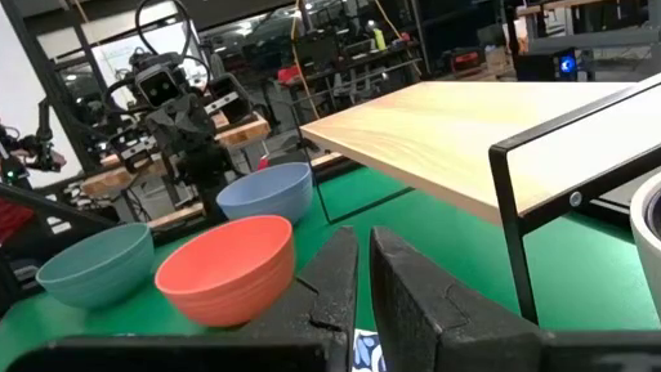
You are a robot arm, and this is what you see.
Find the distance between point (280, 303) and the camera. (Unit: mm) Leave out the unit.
68
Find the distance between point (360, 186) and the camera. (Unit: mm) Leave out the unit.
709
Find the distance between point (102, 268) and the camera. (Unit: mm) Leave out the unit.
523
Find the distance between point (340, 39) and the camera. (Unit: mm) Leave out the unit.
4234
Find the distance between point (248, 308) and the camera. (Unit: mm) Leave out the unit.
395
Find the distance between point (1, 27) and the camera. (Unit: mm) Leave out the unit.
2338
